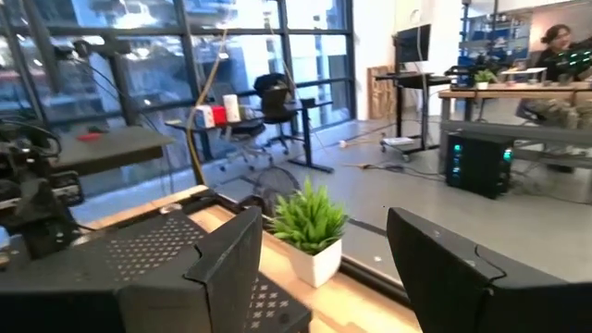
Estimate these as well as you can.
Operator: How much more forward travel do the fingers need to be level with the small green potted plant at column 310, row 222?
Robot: That'd be 29.7 centimetres.
